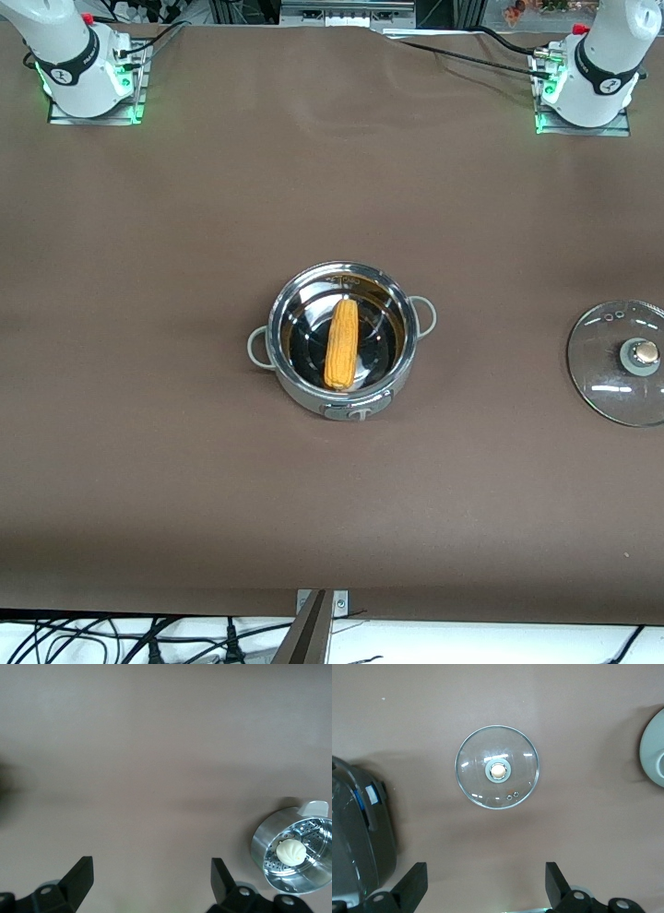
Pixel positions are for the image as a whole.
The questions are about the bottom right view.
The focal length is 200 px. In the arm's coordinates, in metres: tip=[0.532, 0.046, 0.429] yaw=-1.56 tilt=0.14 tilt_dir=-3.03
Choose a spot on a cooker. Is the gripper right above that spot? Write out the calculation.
Cooker: at (358, 835)
Where the gripper would land: (493, 779)
Offset right in the image ≈ -0.297 m
Offset up in the image ≈ -0.089 m
Image right, in the arm's axes = (cos(yaw), sin(yaw)) = (cos(-1.56), sin(-1.56)) = (0.011, -1.000)
Image up, in the arm's axes = (-sin(yaw), cos(yaw)) = (1.000, 0.011)
Move = offset right × image right + offset up × image up = -0.297 × (0.011, -1.000) + (-0.089) × (1.000, 0.011) = (-0.092, 0.296) m
New position = tip + move = (0.532, 0.046) + (-0.092, 0.296) = (0.440, 0.342) m
Length of the move = √((-0.092)² + 0.296²) = 0.310 m
Lined up (within 0.02 m)? 0.310 ≥ 0.02, so no
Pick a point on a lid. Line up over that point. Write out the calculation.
Lid: at (497, 766)
Where the gripper would land: (493, 779)
Offset right in the image ≈ 0.010 m
Offset up in the image ≈ 0.036 m
Image right, in the arm's axes = (cos(yaw), sin(yaw)) = (cos(-1.56), sin(-1.56)) = (0.011, -1.000)
Image up, in the arm's axes = (-sin(yaw), cos(yaw)) = (1.000, 0.011)
Move = offset right × image right + offset up × image up = 0.010 × (0.011, -1.000) + 0.036 × (1.000, 0.011) = (0.036, -0.010) m
New position = tip + move = (0.532, 0.046) + (0.036, -0.010) = (0.568, 0.036) m
Length of the move = √(0.036² + (-0.010)²) = 0.037 m
Already lined up (within 0.02 m)? 0.037 ≥ 0.02, so no
